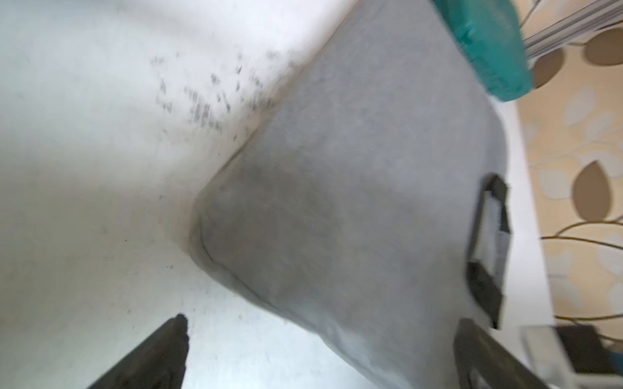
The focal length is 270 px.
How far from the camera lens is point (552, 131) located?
54.9 centimetres

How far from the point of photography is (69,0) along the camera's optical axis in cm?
14.9

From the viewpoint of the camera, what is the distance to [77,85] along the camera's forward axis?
0.145 metres

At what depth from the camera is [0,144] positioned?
12.7 cm

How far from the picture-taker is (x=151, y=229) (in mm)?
155

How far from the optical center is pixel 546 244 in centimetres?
53.6

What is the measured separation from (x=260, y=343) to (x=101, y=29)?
0.200 m

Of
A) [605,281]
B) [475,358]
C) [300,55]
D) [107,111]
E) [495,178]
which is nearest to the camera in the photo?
[475,358]

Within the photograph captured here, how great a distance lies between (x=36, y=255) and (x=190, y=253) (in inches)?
2.53

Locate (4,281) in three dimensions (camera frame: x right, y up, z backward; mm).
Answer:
(-131, -34, -122)

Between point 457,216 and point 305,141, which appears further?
point 457,216

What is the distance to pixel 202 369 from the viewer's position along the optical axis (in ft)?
0.519

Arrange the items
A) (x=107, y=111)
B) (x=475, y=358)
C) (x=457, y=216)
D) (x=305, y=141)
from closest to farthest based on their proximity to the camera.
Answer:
1. (x=475, y=358)
2. (x=107, y=111)
3. (x=305, y=141)
4. (x=457, y=216)

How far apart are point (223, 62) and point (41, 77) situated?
0.320 feet

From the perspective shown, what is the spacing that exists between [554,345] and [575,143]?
1.682 ft

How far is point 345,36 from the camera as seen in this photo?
0.769ft

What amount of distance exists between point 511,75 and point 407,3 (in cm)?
25.1

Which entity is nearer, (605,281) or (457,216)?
(457,216)

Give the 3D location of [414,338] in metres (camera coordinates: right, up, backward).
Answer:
(0.081, -0.105, -0.213)

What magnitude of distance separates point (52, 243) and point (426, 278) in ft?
0.798

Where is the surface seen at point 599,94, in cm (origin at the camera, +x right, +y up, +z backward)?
(56.2, 18.3, -49.6)

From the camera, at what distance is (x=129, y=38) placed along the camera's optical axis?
0.535 feet
